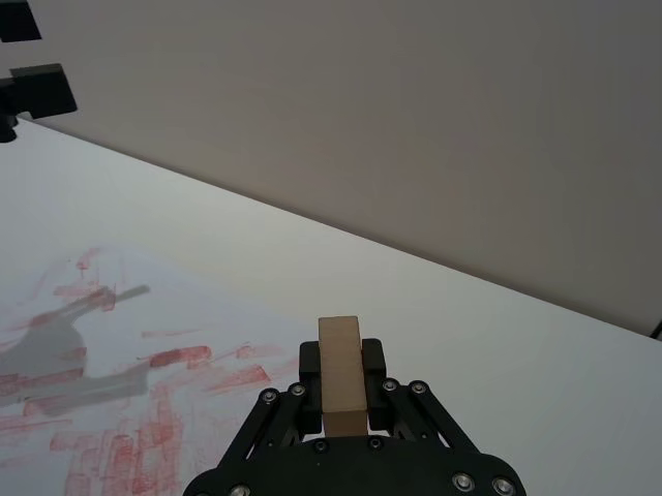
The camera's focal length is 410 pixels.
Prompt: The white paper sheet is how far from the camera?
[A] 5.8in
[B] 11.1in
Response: B

